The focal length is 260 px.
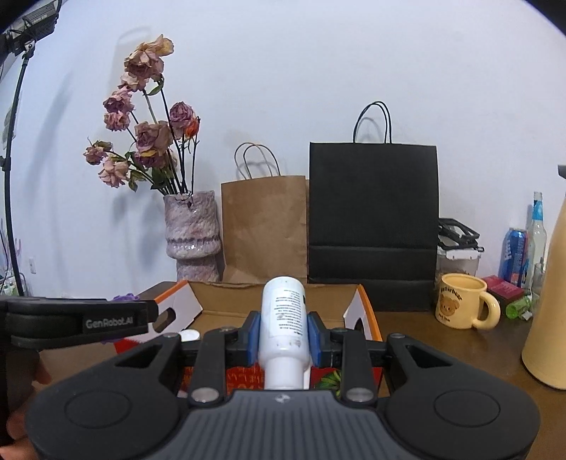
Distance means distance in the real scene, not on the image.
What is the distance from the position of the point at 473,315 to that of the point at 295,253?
1.258ft

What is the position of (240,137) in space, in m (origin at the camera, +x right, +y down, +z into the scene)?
(-0.108, -0.291, 0.601)

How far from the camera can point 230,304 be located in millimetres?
492

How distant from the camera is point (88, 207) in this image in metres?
0.78

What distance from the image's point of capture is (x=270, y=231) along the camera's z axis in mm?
566

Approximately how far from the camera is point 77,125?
2.346 feet

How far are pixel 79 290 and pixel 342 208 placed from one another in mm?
1121

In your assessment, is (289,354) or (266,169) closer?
(289,354)

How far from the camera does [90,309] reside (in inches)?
4.59

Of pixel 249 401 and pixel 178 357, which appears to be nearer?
pixel 249 401

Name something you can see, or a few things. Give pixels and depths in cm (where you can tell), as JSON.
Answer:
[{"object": "glass bottle", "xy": [537, 233]}, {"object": "yellow mug", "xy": [463, 301], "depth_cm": 37.6}, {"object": "blue can", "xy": [512, 255]}, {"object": "white bottle", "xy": [283, 322], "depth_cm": 12.1}]

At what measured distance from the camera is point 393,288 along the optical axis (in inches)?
19.00

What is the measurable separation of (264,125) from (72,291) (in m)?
1.10

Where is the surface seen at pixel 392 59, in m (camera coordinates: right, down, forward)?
(0.263, -0.474, 0.463)

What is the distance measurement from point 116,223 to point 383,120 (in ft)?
2.79

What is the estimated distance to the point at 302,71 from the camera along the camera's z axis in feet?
1.72

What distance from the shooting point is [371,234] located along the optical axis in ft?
1.57

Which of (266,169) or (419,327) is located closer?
(419,327)
